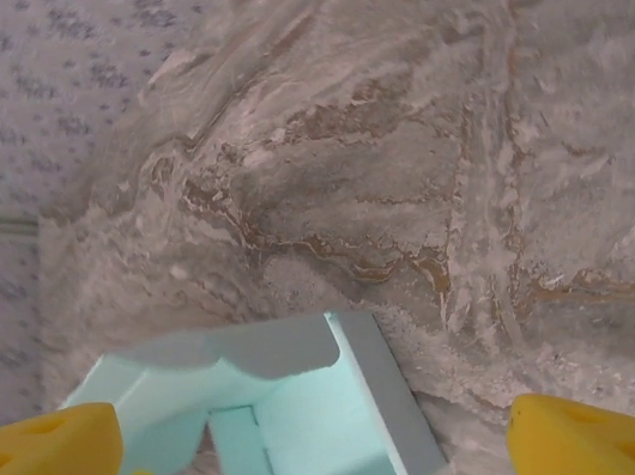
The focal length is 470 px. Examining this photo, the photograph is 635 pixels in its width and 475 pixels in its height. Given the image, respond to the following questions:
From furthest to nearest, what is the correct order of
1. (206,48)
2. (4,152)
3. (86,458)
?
(4,152) > (206,48) > (86,458)

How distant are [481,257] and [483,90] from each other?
0.319 feet

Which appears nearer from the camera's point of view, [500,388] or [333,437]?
[500,388]

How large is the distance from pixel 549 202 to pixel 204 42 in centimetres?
39.1

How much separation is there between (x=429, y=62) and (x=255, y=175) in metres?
0.176

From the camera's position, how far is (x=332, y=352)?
0.844 ft

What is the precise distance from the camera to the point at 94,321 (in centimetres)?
62.1

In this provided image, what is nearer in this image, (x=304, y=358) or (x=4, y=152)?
(x=304, y=358)

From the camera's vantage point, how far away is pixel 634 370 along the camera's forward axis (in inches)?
8.28

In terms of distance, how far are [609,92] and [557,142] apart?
1.23 inches

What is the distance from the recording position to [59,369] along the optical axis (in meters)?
0.693

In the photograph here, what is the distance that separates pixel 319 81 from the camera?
0.366 m

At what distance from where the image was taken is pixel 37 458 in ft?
0.222

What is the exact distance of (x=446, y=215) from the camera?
0.922ft

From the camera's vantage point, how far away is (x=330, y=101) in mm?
356

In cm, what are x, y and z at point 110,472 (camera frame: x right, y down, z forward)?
(-4.1, 4.6, 9.0)

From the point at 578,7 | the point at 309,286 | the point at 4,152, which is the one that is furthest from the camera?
the point at 4,152

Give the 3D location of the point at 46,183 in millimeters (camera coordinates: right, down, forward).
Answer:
(-448, -89, 759)

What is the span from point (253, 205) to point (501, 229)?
0.218m

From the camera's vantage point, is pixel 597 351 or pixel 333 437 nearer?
pixel 597 351

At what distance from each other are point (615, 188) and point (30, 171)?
775mm

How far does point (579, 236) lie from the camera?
9.10 inches

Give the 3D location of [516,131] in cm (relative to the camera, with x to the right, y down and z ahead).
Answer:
(10.9, -5.8, 25.7)
